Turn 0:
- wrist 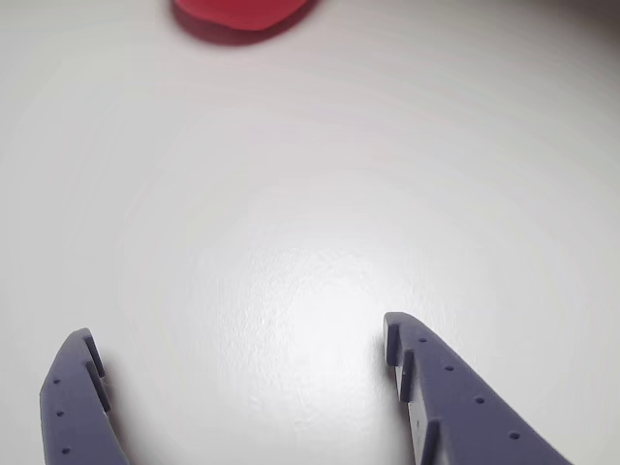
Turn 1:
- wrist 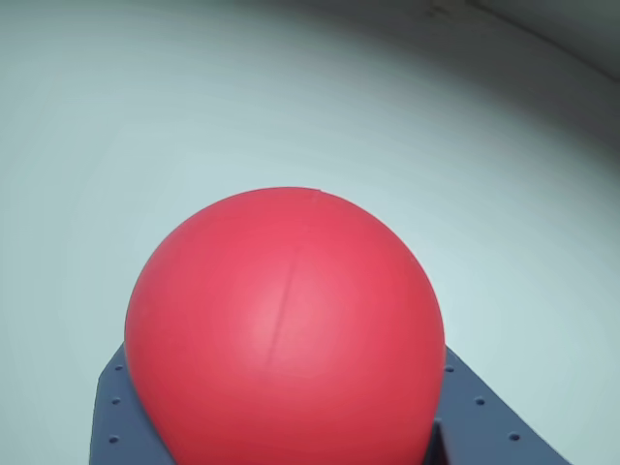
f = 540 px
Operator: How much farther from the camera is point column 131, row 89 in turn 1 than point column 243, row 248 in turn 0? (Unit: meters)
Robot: 0.165 metres
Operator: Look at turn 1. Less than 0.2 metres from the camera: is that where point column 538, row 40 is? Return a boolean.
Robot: false
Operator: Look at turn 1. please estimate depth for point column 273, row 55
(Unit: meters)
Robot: about 0.315 metres
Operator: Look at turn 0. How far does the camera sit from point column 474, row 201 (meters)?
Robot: about 0.149 metres
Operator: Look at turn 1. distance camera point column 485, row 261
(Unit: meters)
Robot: about 0.256 metres
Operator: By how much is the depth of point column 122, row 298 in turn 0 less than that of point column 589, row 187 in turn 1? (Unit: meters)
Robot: 0.140 metres
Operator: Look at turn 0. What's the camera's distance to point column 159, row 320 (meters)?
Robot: about 0.133 metres
